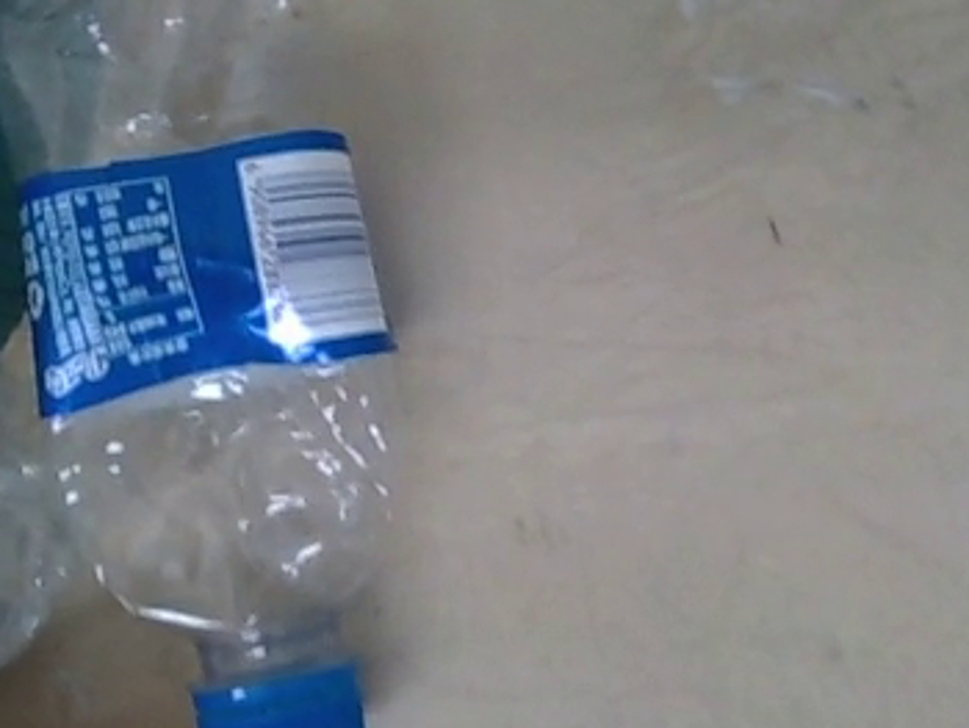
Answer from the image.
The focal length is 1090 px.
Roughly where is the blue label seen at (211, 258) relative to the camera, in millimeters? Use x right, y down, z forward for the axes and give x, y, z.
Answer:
(-39, -15, 188)
